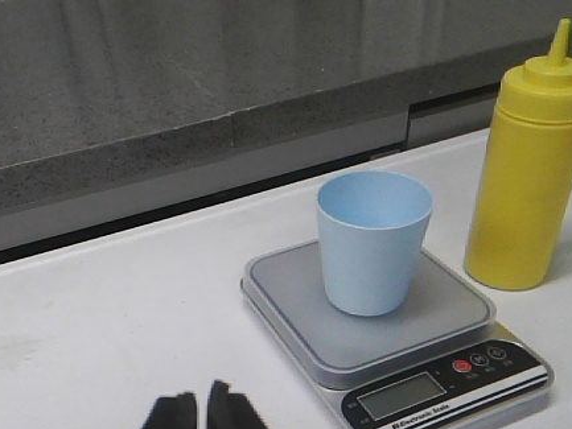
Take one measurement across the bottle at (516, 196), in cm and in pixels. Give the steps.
Physical size ~ 18.3 cm
Opposite edges: (487, 284), (567, 50)
Size in pixels = sqrt((567 - 487)**2 + (284 - 50)**2) = 247 px
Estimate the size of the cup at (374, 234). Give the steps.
Physical size ~ 10.0 cm
Opposite edges: (374, 170), (374, 314)
Size in pixels = 314 - 170 = 144 px
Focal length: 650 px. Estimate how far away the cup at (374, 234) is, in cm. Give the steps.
Depth = focal length * physical size / size in pixels = 650 * 10.0 / 144 = 45.1 cm
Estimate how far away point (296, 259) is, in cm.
52.1
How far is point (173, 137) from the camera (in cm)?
60.3
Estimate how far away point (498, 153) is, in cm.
47.3
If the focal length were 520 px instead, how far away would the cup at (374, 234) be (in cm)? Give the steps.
Depth = focal length * physical size / size in pixels = 520 * 10.0 / 144 = 36.1 cm
